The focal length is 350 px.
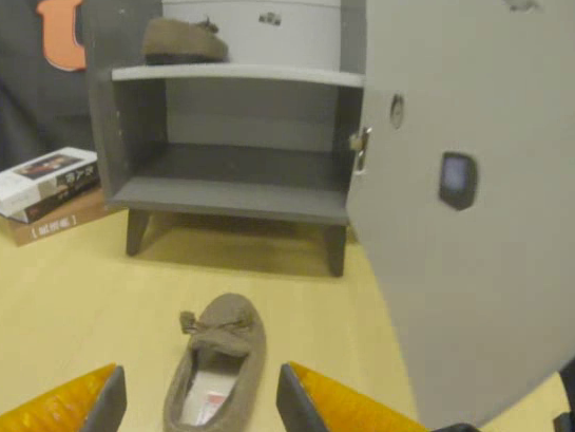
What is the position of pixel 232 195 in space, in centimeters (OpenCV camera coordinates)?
(-8.1, -3.5, 51.6)

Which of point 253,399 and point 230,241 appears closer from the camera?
point 253,399

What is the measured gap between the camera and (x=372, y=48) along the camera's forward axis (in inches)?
14.60

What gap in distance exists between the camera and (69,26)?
25.11 inches

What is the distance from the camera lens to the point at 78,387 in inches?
3.82

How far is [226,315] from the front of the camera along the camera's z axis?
376 millimetres

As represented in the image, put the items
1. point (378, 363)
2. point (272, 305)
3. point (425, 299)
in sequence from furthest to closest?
point (272, 305), point (378, 363), point (425, 299)

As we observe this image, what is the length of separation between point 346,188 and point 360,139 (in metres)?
0.158

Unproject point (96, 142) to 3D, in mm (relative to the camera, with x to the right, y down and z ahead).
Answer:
(-254, -124, 413)

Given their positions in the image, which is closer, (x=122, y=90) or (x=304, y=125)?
(x=122, y=90)

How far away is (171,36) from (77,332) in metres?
0.475

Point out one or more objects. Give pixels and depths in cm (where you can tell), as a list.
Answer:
- grey shoe cabinet (231,64)
- wooden table (10,318): 37.0 cm
- brown slipper (215,381): 33.2 cm

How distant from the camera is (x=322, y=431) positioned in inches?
3.47

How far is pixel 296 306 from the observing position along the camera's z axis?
48.9 cm

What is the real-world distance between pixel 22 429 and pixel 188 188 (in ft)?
1.600

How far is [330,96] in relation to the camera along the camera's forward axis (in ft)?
2.225

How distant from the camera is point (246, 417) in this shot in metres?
0.302

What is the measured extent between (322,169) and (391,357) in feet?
1.288
